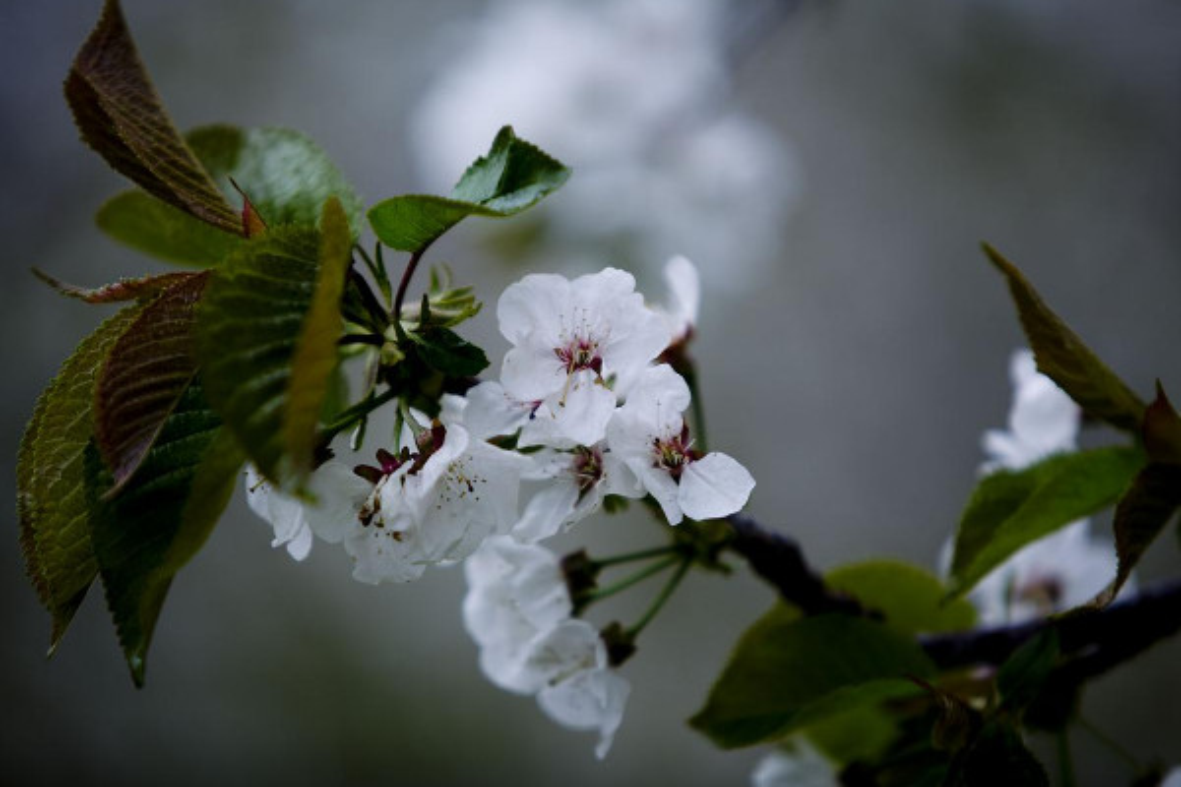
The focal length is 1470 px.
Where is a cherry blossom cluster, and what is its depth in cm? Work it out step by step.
Location: (556, 455)
Edges: (406, 581), (697, 282)
Apparent size = √((697 − 406)² + (581 − 282)²) = 417 px
True size ≈ 7.7 cm
Distance from the camera = focal length × true size ÷ apparent size = 1470 × 7.7 ÷ 417 = 27.1 cm
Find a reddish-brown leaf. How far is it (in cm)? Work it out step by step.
Location: (146, 376)
Edges: (113, 490), (187, 274)
Apparent size = √((187 − 113)² + (490 − 274)²) = 228 px
True size ≈ 3.9 cm
Distance from the camera = focal length × true size ÷ apparent size = 1470 × 3.9 ÷ 228 = 25.1 cm
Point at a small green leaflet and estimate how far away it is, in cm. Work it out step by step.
Location: (63, 479)
Edges: (52, 648), (111, 317)
Apparent size = √((111 − 52)² + (648 − 317)²) = 336 px
True size ≈ 5.9 cm
Distance from the camera = focal length × true size ÷ apparent size = 1470 × 5.9 ÷ 336 = 25.8 cm
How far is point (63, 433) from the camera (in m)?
0.26
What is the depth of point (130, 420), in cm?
24.8
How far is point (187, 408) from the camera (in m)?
0.25
